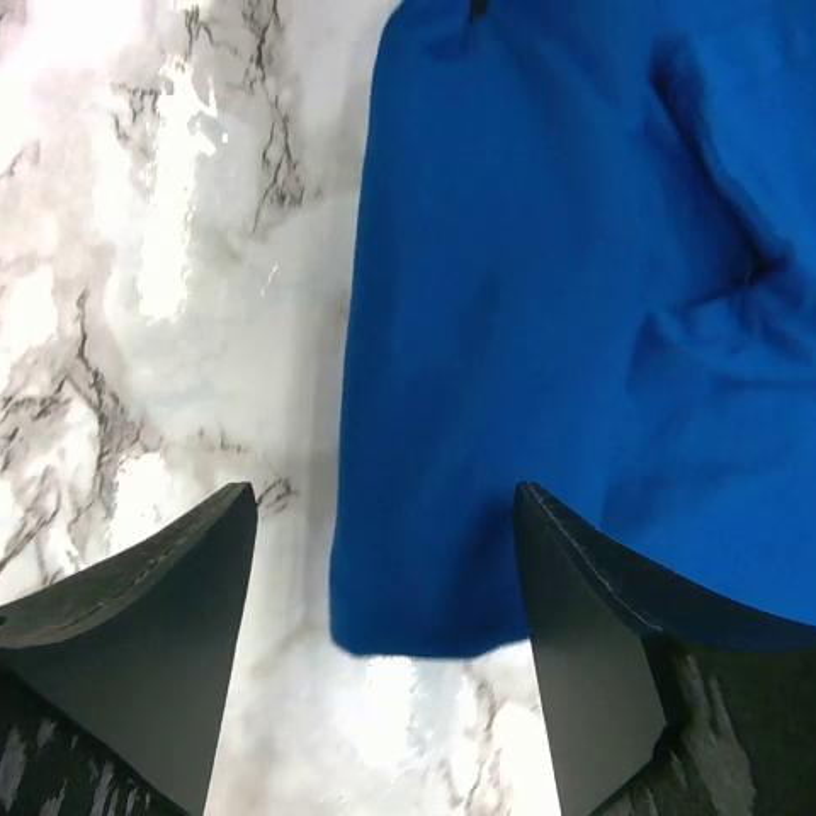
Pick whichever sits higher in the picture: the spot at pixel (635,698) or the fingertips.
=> The fingertips.
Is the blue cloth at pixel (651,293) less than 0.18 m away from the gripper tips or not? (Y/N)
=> Y.
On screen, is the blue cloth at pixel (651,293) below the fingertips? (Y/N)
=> N.
